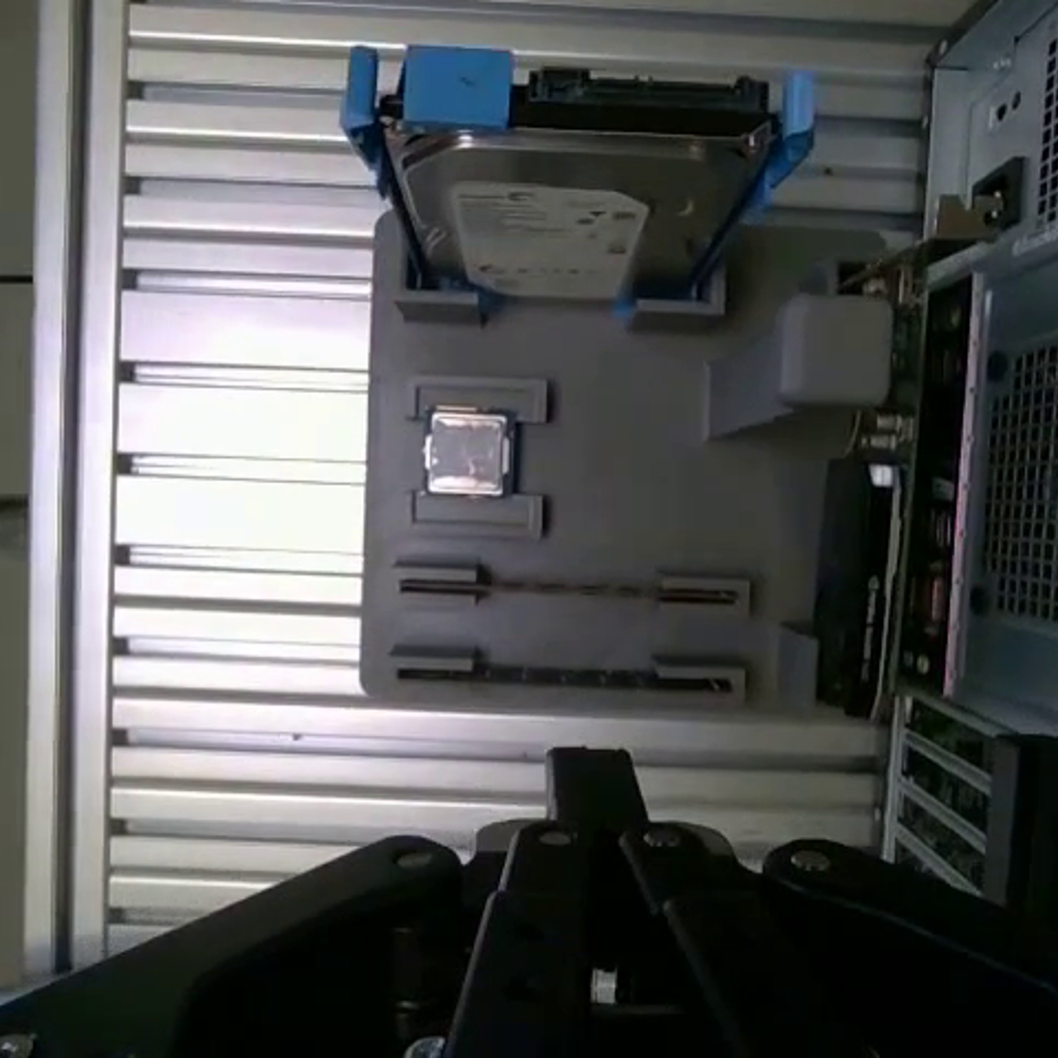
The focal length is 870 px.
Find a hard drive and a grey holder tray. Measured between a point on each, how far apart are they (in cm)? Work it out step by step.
Hard drive: pixel (571, 210), depth ≈ 25.9 cm
Grey holder tray: pixel (616, 441), depth ≈ 36.5 cm
Offset across the image ≈ 6.2 cm
Depth offset = 36.5 - 25.9 = 10.6 cm
Distance = √(offset across the image² + depth offset²) = √(6.2² + 10.6²) = 12.3 cm
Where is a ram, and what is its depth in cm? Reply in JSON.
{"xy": [571, 673], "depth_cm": 36.7}
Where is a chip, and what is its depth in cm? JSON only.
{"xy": [466, 452], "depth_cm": 35.4}
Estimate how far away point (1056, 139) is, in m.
0.30
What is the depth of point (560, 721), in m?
0.38
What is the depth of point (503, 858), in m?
0.12
